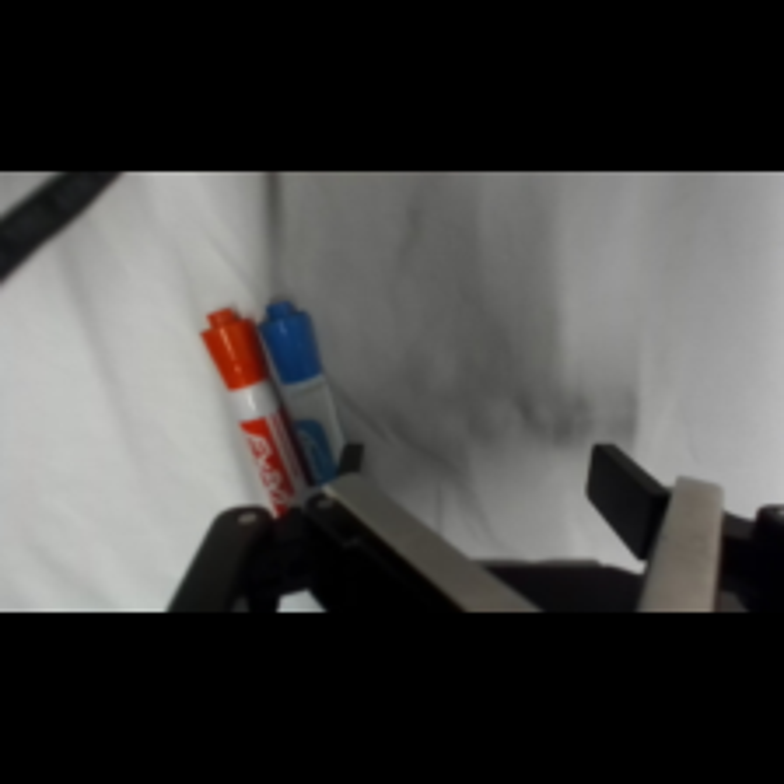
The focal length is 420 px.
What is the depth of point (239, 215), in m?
0.15
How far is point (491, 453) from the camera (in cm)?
18.6
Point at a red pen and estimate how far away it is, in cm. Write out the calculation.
Location: (232, 344)
Opposite edges: (238, 418), (277, 403)
Size in pixels = √((277 - 238)² + (418 - 403)²) = 42 px
True size ≈ 1.6 cm
Depth = focal length · true size / size in pixels = 420 · 1.6 / 42 = 16.0 cm
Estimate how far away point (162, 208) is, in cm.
15.0
